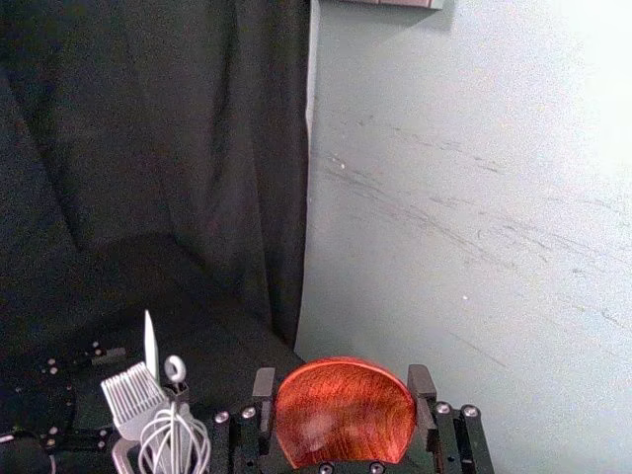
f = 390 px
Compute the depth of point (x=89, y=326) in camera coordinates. Estimated at 62.3cm.
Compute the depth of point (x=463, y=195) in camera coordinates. Estimated at 63.3cm.
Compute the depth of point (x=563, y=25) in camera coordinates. Estimated at 46.7cm.
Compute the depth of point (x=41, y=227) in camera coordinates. Estimated at 70.1cm.
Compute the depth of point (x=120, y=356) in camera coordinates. Estimated at 43.1cm.
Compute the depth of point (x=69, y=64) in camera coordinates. Estimated at 59.9cm.
